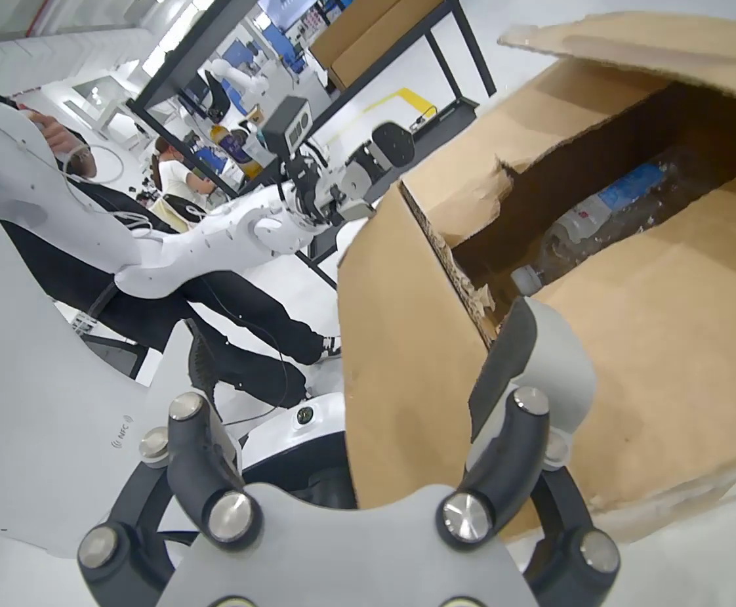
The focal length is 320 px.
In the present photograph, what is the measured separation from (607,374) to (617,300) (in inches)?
1.60

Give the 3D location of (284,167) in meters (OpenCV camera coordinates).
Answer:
(-0.107, -0.172, 0.394)

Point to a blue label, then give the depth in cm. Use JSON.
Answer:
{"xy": [633, 186], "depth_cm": 26.3}

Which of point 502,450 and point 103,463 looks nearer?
point 502,450

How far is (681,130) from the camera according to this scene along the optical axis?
0.831 feet

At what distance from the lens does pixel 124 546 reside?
0.063 m

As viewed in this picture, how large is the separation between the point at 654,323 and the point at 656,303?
0.011 m

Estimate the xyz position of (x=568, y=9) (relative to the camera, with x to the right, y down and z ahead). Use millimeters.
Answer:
(1232, -1792, 1693)

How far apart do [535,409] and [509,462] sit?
13 millimetres

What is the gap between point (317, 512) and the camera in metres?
0.063

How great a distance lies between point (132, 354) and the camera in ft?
3.755

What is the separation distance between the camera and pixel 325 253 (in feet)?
3.399

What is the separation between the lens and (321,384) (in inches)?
52.17

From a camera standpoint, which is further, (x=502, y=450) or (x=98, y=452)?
(x=98, y=452)

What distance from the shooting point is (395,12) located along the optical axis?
68.0 centimetres

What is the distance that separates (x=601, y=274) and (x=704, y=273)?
4.1 cm

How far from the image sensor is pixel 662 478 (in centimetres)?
10.4

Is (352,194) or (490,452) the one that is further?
(352,194)
